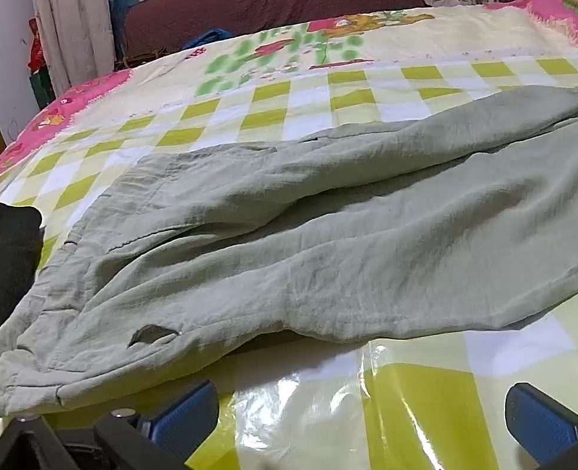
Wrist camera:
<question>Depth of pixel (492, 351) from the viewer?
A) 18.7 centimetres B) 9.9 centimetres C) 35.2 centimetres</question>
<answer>A</answer>
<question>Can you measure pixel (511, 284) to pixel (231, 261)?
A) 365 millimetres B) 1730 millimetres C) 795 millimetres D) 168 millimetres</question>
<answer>D</answer>
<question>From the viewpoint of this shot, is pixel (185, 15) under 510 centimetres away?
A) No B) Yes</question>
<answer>B</answer>
